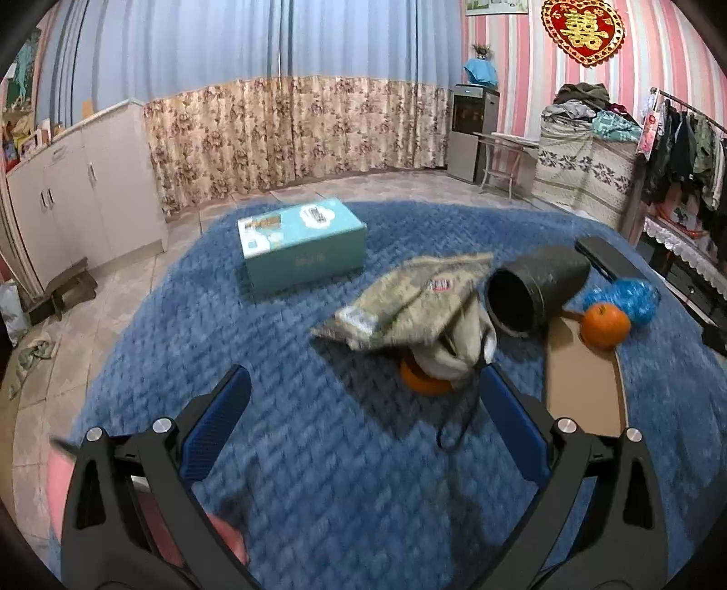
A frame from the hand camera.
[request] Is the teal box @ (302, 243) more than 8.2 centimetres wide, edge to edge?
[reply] Yes.
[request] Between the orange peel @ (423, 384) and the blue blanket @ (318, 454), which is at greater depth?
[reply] The orange peel.
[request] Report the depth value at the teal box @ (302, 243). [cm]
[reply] 23.0 centimetres.
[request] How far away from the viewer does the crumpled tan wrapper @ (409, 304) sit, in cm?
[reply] 17.6 centimetres.
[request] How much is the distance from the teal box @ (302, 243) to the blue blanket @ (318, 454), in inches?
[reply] 6.4 inches.
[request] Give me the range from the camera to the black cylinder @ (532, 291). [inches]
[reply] 6.6 inches.
